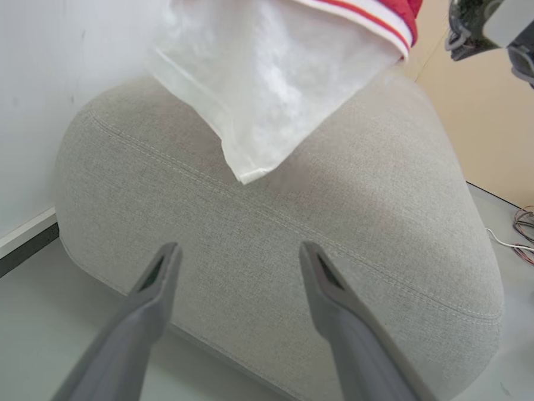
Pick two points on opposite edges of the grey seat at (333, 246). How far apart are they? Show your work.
Physical size ≈ 52.9 cm
Edges: (70, 255), (488, 242)
Size in the image = √((488 - 70)² + (255 - 242)²) = 418 px
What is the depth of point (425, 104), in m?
0.615
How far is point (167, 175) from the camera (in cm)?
29.6
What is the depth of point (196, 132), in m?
0.312
